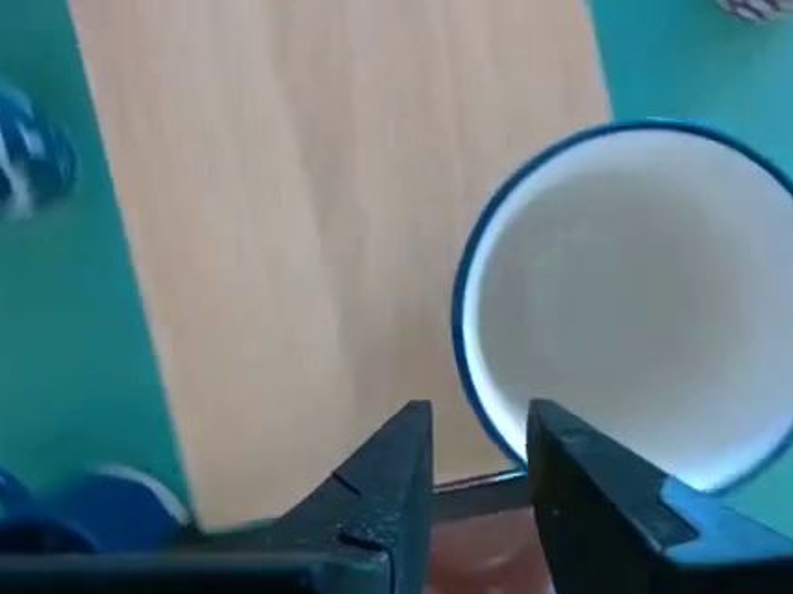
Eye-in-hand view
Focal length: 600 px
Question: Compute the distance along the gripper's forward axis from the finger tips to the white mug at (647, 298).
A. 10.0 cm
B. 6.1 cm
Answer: B. 6.1 cm

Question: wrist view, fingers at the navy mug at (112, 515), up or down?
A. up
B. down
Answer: B. down

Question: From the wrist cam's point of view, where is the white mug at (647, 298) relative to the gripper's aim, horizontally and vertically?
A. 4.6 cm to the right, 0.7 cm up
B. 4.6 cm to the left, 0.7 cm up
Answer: A. 4.6 cm to the right, 0.7 cm up

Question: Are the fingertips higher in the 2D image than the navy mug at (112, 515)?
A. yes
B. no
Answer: A. yes

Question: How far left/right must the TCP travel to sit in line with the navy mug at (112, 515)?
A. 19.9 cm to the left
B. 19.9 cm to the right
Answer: A. 19.9 cm to the left

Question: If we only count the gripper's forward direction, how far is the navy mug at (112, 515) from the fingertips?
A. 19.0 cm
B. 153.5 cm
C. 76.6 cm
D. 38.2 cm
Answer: A. 19.0 cm

